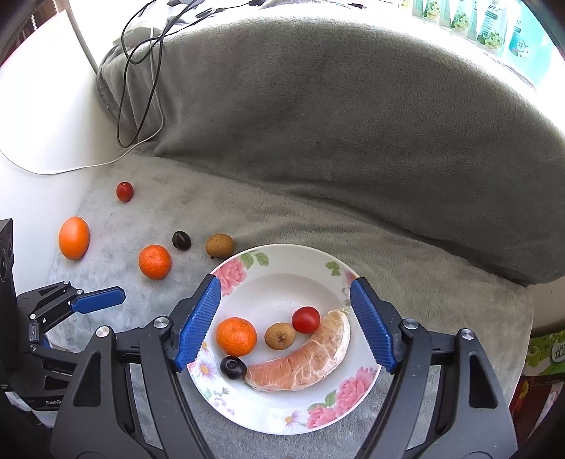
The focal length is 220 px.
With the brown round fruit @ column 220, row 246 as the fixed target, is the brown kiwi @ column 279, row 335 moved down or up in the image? up
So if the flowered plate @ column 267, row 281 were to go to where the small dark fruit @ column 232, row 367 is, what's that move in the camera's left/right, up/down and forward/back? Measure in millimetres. left: 29, then down: 70, then back: 47
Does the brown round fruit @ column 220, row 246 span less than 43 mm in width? yes
